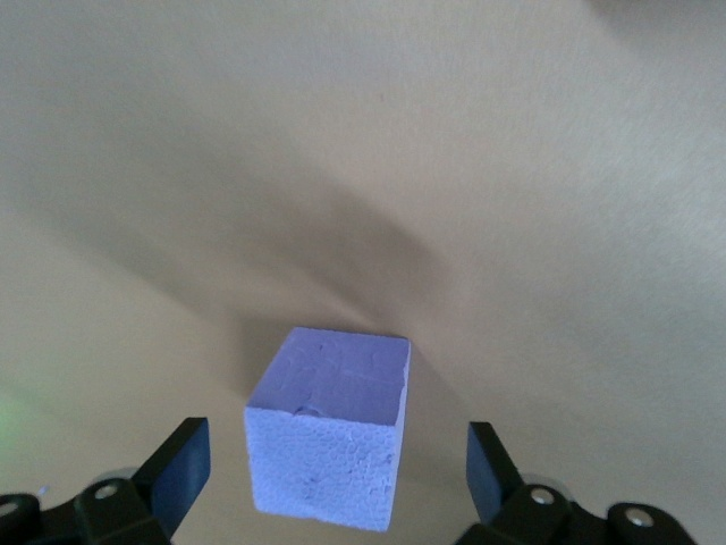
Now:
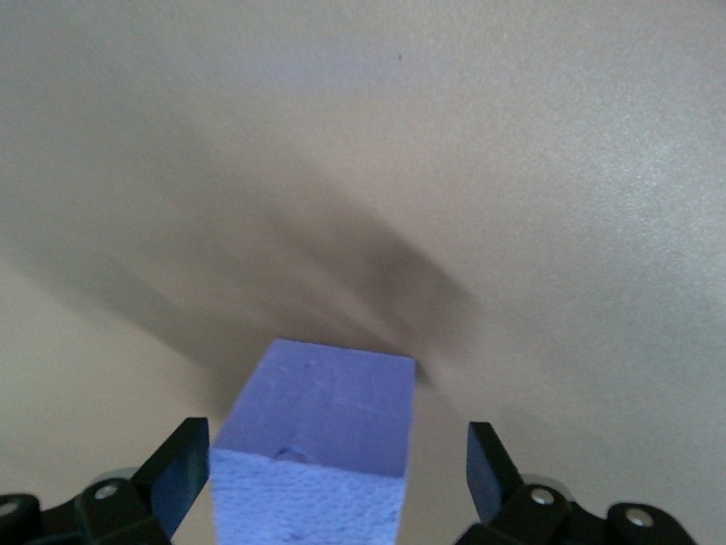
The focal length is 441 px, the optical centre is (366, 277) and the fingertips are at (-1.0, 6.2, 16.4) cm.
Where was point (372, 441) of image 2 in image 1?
[371, 400]
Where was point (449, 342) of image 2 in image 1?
[444, 324]
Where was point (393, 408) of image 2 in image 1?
[389, 377]
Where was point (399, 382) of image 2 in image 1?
[396, 358]
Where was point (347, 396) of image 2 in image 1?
[352, 369]
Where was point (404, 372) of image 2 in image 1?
[400, 351]
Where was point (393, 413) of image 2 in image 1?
[389, 381]
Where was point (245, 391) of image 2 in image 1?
[270, 366]
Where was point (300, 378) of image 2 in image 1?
[314, 356]
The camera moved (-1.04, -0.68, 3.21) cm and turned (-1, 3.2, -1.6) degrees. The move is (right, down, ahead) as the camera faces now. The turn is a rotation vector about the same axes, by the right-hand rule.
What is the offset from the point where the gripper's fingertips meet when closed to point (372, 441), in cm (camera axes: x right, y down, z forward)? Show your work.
In image 1: (371, 400)
Lens distortion: small
With the camera's turn undone = (371, 400) rotated by (1, -3.2, 1.6) degrees = (343, 392)
Disparity in y = 392 - 441 = -49 px
Pixels from centre = 392 - 277 = 115 px
Depth = (focal length · move down - pixels from centre · move ahead) / disparity = (441 · (-0.68) - 115 · 3.21) / (-49) = (-299.88 - 369.15) / (-49) = -669.03 / (-49) = 13.7 cm
Right of the camera = (x - centre x) · depth / focal length = (372 - 366) · 13.7 / 441 = 0.2 cm
Down from the camera = (y - centre y) · depth / focal length = (441 - 277) · 13.7 / 441 = 5.1 cm
Offset = (right, down, depth) - fingertips = (0.2, 5.1, 13.7) - (-1.0, 6.2, 16.4) = (1.2, -1.1, -2.7) cm
Between the fingers? maybe
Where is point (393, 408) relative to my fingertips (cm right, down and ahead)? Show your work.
In image 1: (389, 377)
Lens distortion: small
With the camera's turn undone = (389, 377) rotated by (1, -3.2, 1.6) degrees = (362, 369)
Disparity in y = 369 - 408 = -39 px
Pixels from centre = 369 - 277 = 92 px
Depth = (focal length · move down - pixels from centre · move ahead) / disparity = (441 · (-0.68) - 92 · 3.21) / (-39) = (-299.88 - 295.32) / (-39) = -595.2 / (-39) = 15.3 cm
Right of the camera = (x - centre x) · depth / focal length = (393 - 366) · 15.3 / 441 = 0.9 cm
Down from the camera = (y - centre y) · depth / focal length = (408 - 277) · 15.3 / 441 = 4.5 cm
Offset = (right, down, depth) - fingertips = (0.9, 4.5, 15.3) - (-1.0, 6.2, 16.4) = (1.9, -1.7, -1.1) cm
Between the fingers? maybe
